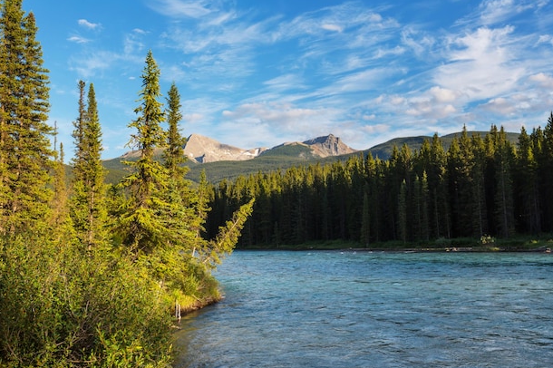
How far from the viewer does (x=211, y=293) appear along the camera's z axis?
28361 millimetres

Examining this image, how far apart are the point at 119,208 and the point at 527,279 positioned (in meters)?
31.1

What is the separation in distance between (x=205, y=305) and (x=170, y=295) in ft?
15.8

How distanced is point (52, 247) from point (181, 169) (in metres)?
26.7

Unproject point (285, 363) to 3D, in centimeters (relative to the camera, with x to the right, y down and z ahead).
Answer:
(29, 617, 1457)

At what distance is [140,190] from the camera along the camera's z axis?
21889 millimetres

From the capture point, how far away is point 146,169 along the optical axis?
21672 millimetres

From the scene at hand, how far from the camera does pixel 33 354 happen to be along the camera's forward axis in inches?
331

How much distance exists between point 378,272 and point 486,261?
16.5m

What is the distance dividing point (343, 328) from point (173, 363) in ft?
27.0

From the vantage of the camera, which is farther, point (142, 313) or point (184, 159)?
point (184, 159)

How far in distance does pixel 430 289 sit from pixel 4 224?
29614 mm

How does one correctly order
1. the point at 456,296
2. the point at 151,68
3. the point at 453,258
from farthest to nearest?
1. the point at 453,258
2. the point at 456,296
3. the point at 151,68

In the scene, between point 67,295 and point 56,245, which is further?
point 56,245

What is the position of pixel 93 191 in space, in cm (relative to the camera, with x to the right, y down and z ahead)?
(-1521, 64, 3547)

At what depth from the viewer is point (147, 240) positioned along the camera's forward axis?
872 inches

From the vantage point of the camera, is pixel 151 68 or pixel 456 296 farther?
pixel 456 296

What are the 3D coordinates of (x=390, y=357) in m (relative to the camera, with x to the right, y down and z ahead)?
(4.01, 6.12, 14.98)

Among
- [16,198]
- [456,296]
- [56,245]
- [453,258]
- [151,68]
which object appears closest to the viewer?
[56,245]

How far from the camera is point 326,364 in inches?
566

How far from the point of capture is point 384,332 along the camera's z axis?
18610mm

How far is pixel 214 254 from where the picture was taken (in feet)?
103

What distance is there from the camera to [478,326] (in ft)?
62.4
